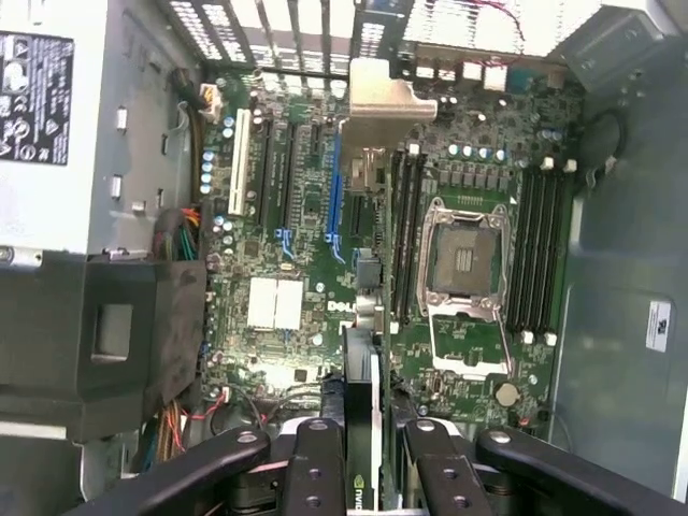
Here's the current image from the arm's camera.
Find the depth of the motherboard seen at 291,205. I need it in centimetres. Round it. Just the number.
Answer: 36
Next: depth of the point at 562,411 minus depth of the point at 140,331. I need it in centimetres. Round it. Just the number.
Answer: 11
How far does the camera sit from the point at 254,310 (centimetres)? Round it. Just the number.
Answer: 35
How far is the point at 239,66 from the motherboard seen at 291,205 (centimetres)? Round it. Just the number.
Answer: 12
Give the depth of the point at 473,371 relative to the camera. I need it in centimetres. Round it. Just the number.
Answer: 32
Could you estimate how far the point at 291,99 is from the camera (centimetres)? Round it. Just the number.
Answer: 36
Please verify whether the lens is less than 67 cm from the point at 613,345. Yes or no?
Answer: yes
